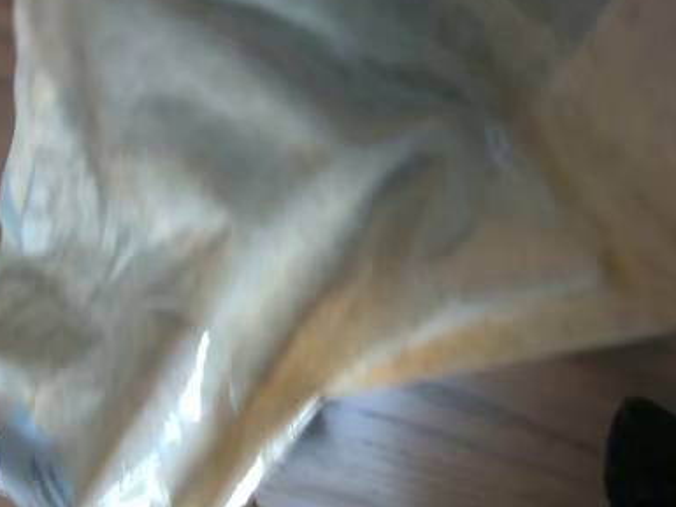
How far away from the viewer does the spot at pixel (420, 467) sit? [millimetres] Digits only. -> 196
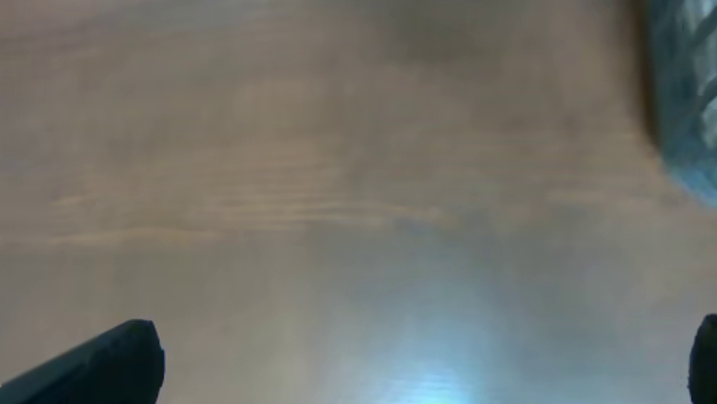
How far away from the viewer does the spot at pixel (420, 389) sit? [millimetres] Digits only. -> 421
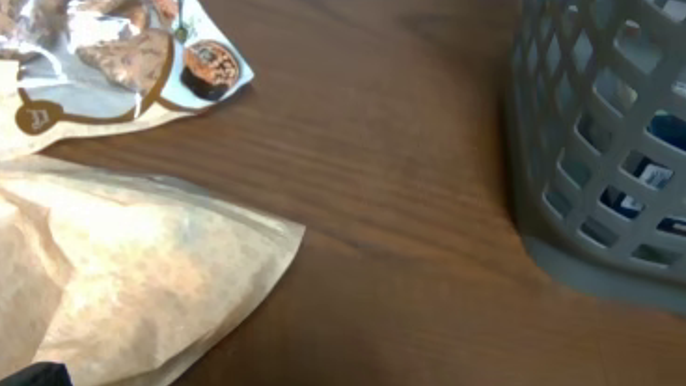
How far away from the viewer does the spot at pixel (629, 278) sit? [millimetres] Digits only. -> 316
